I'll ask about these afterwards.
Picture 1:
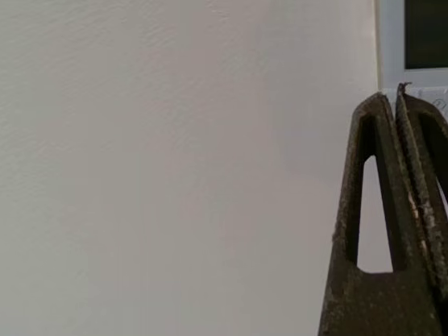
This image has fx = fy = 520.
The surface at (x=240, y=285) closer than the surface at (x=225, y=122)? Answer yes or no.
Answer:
No.
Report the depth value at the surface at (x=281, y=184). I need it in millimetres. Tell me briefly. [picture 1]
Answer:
Somewhere near 265 millimetres.
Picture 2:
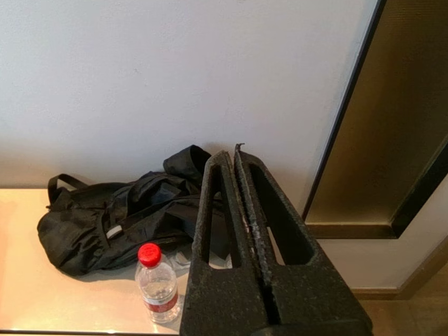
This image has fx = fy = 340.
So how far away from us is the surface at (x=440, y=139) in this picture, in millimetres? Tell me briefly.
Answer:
About 773 millimetres.
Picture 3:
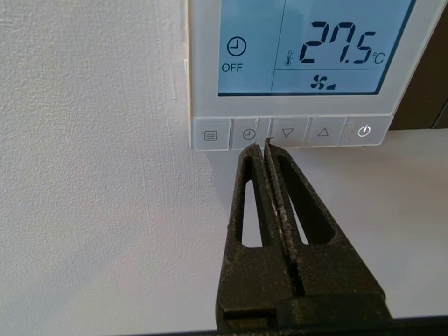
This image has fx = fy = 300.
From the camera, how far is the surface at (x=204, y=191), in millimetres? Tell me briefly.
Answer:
Roughly 166 millimetres from the viewpoint.
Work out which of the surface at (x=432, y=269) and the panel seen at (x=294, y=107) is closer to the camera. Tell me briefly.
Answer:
Closer: the panel seen at (x=294, y=107)
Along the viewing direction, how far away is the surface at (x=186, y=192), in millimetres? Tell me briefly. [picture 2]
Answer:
Estimated at 648 millimetres.
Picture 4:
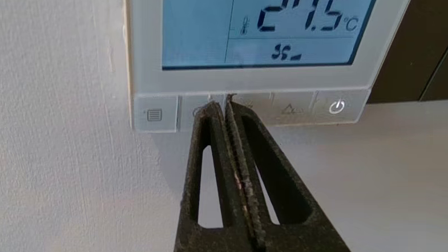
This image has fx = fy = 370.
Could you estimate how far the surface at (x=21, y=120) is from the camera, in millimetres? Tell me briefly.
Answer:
It's 135 millimetres away.
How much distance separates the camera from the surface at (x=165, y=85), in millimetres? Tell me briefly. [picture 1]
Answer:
About 240 millimetres from the camera.
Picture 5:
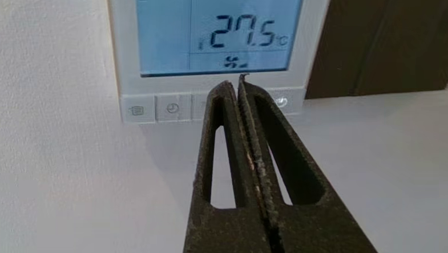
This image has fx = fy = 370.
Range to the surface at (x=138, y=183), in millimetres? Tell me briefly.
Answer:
It's roughly 220 millimetres from the lens.
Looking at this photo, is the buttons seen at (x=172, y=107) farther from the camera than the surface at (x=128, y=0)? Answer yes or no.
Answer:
Yes.
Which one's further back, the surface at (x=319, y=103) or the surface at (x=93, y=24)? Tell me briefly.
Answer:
It's the surface at (x=319, y=103).
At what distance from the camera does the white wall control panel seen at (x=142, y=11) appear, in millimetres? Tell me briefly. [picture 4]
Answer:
It's about 106 millimetres away.
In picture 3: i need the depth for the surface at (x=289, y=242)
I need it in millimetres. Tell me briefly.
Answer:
Approximately 83 millimetres.
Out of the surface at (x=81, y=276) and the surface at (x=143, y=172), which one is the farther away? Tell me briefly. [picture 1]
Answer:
The surface at (x=81, y=276) lies farther out.
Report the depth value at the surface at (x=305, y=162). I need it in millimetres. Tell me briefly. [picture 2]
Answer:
Maybe 773 millimetres.
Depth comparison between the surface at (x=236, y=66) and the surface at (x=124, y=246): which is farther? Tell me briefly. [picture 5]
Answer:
I think the surface at (x=124, y=246).
